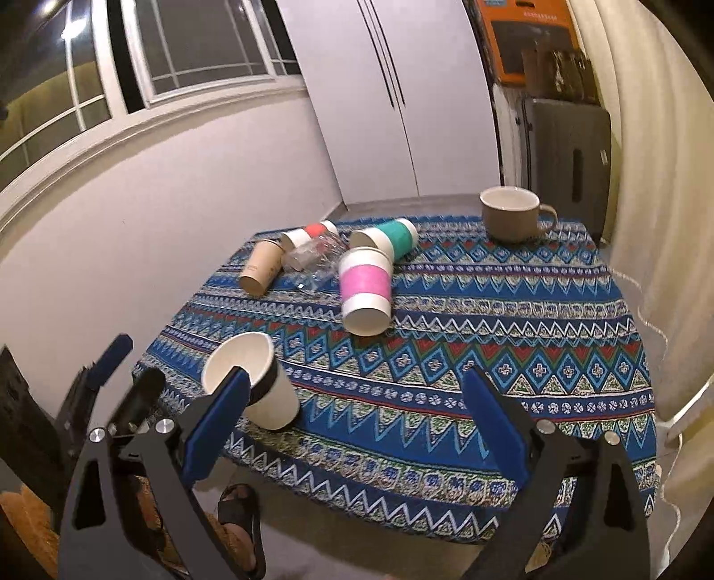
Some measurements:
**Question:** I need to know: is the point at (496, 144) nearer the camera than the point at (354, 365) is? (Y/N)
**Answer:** N

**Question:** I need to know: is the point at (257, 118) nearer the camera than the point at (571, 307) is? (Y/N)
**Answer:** N

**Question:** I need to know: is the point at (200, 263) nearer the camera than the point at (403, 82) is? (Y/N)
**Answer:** Y

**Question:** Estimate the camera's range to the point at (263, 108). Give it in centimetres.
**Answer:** Approximately 104 cm

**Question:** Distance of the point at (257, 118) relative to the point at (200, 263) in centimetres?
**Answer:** Approximately 73 cm

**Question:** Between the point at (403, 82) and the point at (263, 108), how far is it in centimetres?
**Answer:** Approximately 72 cm

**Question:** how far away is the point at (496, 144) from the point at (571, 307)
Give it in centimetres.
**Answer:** Approximately 130 cm

